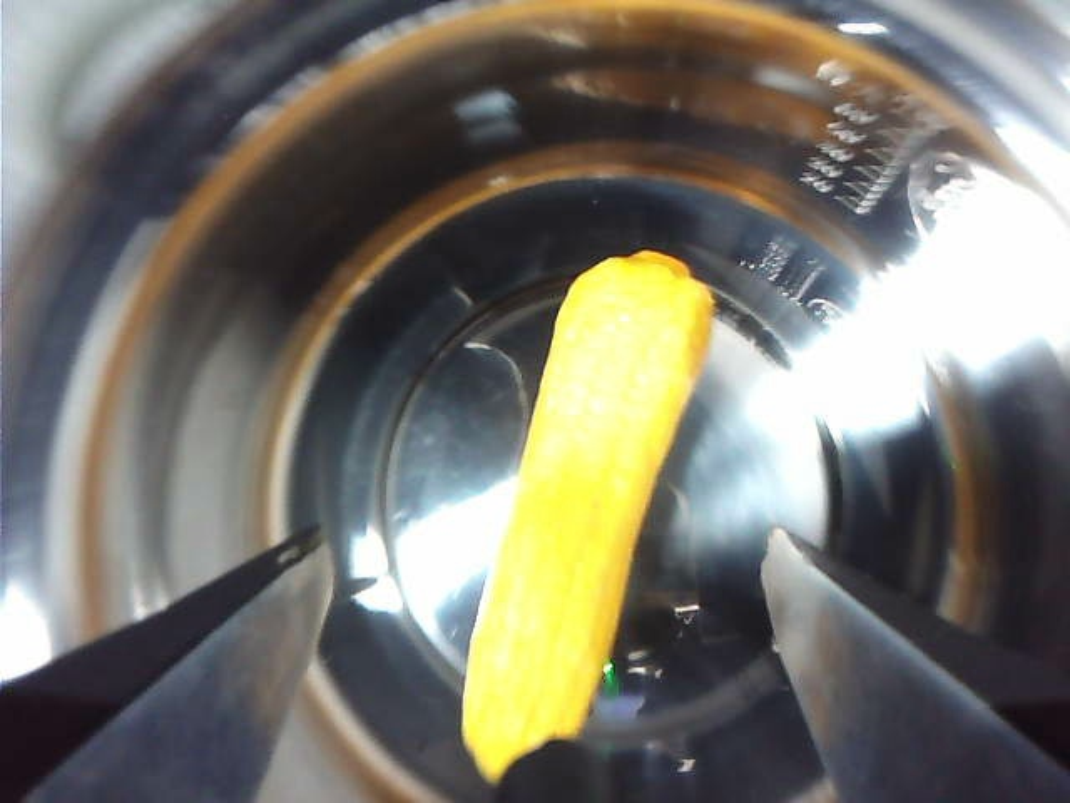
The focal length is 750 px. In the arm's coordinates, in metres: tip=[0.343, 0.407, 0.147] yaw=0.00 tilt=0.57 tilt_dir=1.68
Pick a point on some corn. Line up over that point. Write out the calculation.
Corn: at (632, 318)
Going straight down, the gripper lands at: (558, 546)
Error right in the picture: about 0.017 m
Error up in the picture: about 0.054 m
Picture right, in the arm's axes = (cos(yaw), sin(yaw)) = (cos(0.00), sin(0.00)) = (1.000, 0.000)
Picture up, in the arm's axes = (-sin(yaw), cos(yaw)) = (0.000, 1.000)
Move = error right * picture right + error up * picture up = 0.017 * (1.000, 0.000) + 0.054 * (0.000, 1.000) = (0.017, 0.054) m
Goal = tip + move = (0.343, 0.407) + (0.017, 0.054) = (0.360, 0.461) m
Length of the move = sqrt(0.017^2 + 0.054^2) = 0.057 m
Lined up already (within 0.02 m)? 0.057 >= 0.02, so no
